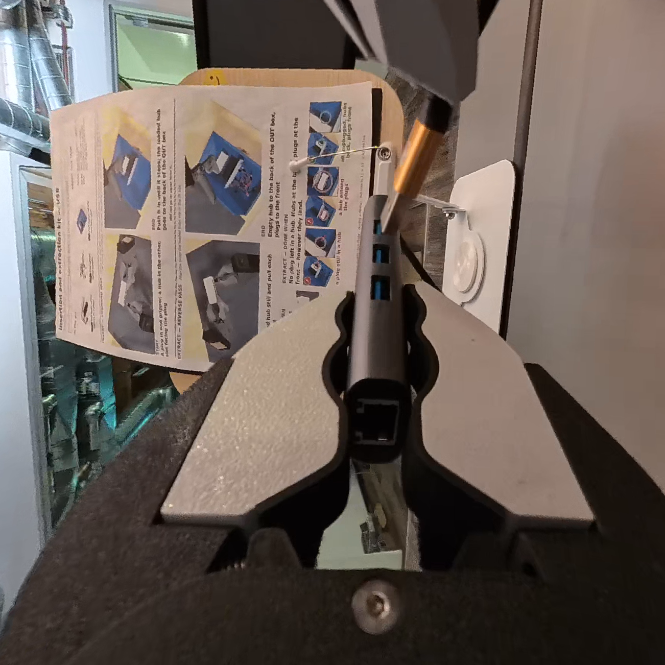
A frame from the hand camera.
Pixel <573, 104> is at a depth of 30.0 cm.
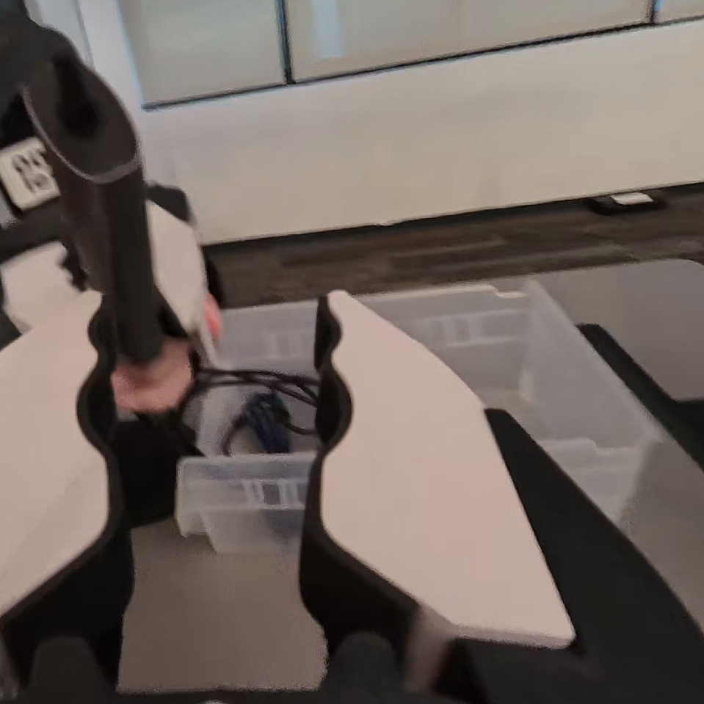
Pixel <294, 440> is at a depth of 54.0 cm.
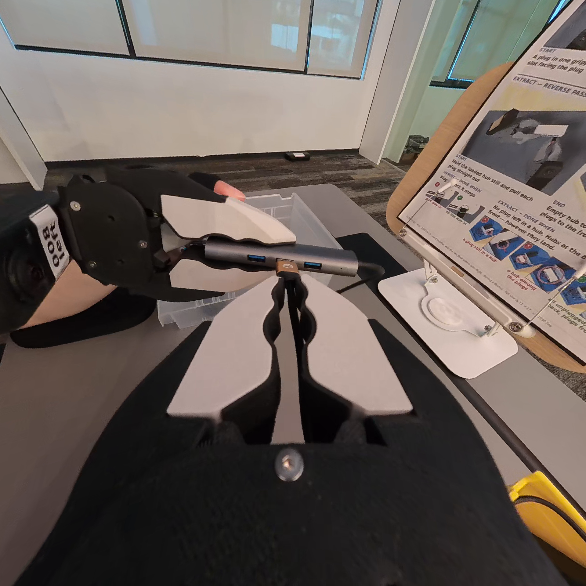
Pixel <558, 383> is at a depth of 39.8 cm.
